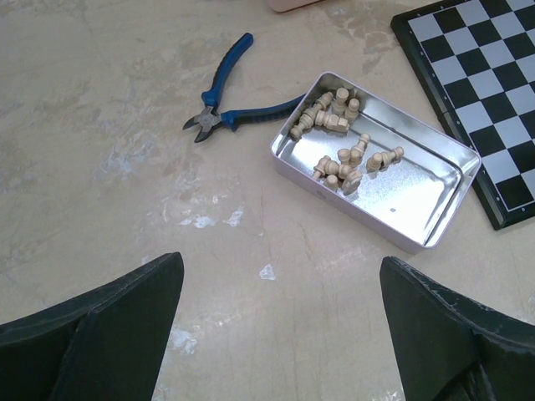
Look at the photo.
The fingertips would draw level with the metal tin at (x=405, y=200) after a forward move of 18.9 cm.
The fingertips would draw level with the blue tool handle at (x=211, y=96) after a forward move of 28.7 cm.
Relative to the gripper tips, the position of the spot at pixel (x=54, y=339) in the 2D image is lower.
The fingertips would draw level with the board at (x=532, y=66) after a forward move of 32.3 cm.
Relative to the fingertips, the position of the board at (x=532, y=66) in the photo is higher.
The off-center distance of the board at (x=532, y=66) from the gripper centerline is 28.4 cm right.
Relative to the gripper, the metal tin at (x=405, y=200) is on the right.
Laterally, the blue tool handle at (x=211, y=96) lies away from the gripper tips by 9.3 cm left.
